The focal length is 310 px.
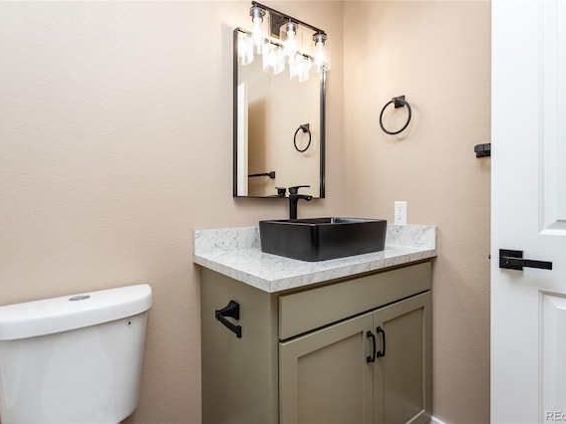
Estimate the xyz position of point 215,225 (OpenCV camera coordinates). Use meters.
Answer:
(-0.29, 0.06, 1.34)

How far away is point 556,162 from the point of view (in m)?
0.87

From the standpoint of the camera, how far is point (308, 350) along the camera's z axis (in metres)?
0.94

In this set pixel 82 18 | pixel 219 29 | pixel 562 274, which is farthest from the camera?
pixel 219 29

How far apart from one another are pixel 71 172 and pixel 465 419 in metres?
1.81

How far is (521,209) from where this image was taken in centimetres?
93

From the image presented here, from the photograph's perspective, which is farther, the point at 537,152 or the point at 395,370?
the point at 395,370

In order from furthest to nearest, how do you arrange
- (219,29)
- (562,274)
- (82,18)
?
1. (219,29)
2. (82,18)
3. (562,274)

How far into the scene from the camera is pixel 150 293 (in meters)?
1.07

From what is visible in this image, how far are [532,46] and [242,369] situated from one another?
1349 mm

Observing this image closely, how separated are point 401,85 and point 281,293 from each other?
3.93ft

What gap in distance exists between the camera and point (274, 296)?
884mm

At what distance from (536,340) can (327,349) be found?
2.10 feet

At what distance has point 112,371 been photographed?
96 centimetres

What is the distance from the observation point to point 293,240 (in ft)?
3.76

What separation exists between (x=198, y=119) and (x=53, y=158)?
0.52 m

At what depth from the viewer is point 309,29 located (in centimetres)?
159

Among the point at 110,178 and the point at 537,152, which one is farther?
the point at 110,178

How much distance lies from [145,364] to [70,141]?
85cm

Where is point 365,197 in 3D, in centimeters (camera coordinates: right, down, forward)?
(45, -8, 167)

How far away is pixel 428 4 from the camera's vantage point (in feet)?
4.56

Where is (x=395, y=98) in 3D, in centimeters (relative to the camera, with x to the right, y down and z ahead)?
(55, -56, 150)

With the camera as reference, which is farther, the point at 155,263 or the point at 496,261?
the point at 155,263
